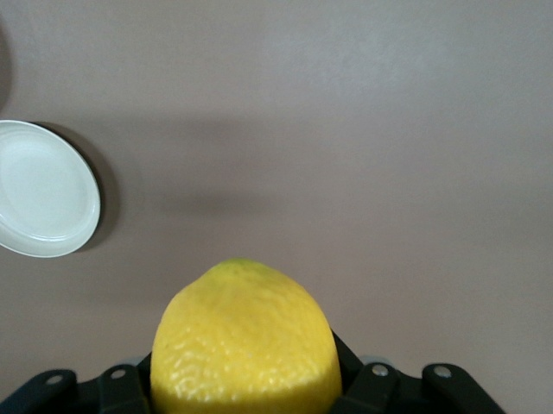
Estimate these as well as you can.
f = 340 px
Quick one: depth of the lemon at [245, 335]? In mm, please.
115 millimetres

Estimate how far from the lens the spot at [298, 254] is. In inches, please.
19.6 inches

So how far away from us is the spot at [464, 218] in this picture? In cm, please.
47.1 centimetres

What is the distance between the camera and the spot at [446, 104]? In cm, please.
41.7 centimetres

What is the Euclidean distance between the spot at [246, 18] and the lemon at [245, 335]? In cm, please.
38.3 centimetres

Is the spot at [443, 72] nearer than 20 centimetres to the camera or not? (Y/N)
N

